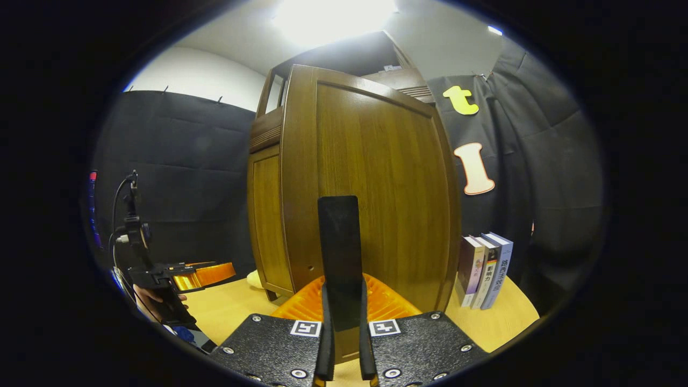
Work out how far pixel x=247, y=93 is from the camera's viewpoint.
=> 1178 millimetres.
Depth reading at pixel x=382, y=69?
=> 559 millimetres.
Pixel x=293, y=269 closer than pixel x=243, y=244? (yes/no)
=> Yes.
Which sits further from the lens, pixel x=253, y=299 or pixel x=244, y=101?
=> Pixel x=244, y=101.
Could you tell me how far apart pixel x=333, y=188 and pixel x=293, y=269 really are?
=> 95 millimetres.
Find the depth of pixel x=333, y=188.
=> 169 millimetres.
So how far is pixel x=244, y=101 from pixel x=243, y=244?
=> 1415 millimetres.
